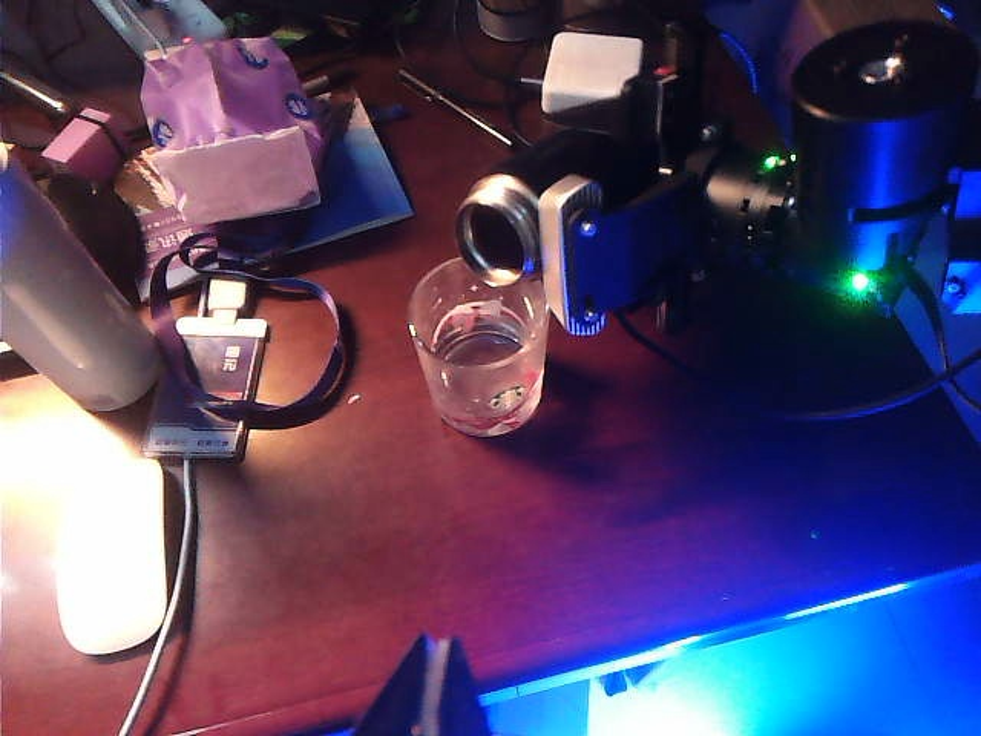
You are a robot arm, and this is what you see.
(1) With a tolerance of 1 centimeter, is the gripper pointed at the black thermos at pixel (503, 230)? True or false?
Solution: false
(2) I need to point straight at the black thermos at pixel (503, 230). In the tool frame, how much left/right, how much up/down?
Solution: right: 0.7 centimeters, down: 2.3 centimeters
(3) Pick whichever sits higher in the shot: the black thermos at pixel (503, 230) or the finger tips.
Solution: the black thermos at pixel (503, 230)
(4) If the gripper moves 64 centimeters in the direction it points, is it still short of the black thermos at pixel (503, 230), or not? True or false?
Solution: false
